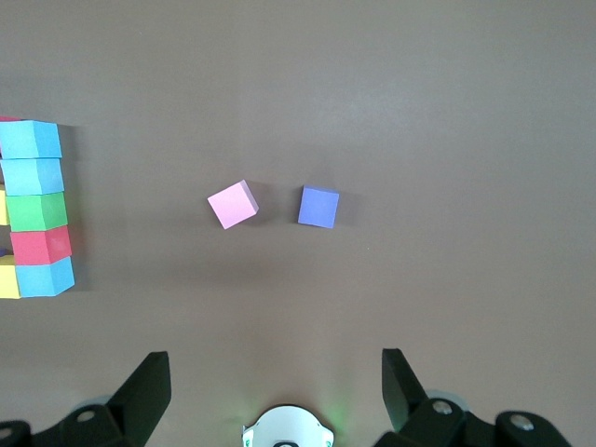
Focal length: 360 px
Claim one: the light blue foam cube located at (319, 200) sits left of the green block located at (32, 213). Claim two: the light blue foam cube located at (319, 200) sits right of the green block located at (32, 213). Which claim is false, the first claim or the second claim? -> The first claim
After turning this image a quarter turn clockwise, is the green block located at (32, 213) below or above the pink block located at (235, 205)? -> Above
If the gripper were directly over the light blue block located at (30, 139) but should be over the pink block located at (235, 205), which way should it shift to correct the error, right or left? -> Right
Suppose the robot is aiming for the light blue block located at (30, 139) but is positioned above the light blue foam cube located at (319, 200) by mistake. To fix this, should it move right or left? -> Left
